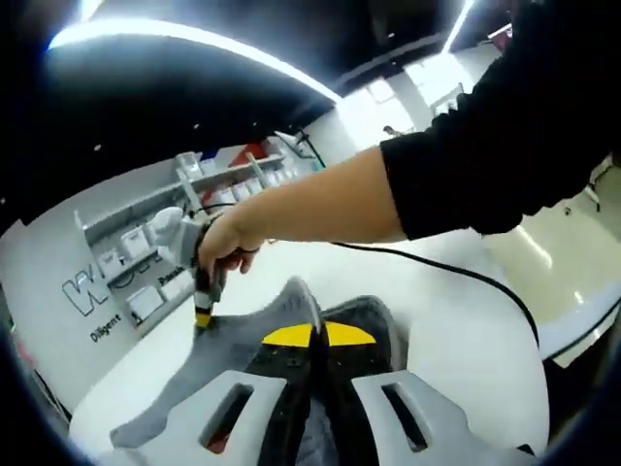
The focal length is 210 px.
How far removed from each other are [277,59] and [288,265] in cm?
264.5

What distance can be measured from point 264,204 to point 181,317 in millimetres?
680

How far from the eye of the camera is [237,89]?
239.9 cm

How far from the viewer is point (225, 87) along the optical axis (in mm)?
2179

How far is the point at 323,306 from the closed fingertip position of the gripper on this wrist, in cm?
15.5

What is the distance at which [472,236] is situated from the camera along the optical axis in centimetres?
20.8

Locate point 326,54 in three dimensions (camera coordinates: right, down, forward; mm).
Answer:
(230, -3213, 2705)

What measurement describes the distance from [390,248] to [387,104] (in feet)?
18.239

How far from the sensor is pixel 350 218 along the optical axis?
0.597 ft

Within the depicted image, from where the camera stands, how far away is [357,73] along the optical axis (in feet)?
12.183

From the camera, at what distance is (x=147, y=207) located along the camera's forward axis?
188.9 cm

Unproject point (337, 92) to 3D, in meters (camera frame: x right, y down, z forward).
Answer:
(0.612, -3.642, 4.485)

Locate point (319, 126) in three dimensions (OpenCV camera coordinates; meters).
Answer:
(0.168, -3.001, 5.348)

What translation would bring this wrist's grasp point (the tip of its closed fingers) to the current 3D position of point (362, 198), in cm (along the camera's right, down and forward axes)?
(4.4, -7.9, 4.6)

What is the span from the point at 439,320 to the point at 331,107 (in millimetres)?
6016

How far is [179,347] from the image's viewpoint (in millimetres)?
366

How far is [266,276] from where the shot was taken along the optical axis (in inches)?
21.62

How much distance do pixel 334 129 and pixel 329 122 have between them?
0.823 ft

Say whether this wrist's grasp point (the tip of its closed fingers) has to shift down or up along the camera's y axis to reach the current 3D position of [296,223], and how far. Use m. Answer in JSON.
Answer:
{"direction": "up", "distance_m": 0.059}

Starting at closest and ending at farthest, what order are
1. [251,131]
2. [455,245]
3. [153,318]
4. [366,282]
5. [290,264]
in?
[455,245], [366,282], [290,264], [153,318], [251,131]

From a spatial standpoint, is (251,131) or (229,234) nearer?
(229,234)

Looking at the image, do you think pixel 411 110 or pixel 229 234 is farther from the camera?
pixel 411 110

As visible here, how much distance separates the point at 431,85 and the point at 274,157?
171.34 inches

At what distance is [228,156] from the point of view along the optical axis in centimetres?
390.6

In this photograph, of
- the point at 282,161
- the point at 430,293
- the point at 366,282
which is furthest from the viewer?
the point at 282,161

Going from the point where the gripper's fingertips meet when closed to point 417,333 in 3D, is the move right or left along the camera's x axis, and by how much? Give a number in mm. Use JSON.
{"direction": "right", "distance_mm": 93}

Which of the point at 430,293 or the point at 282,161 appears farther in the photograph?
the point at 282,161
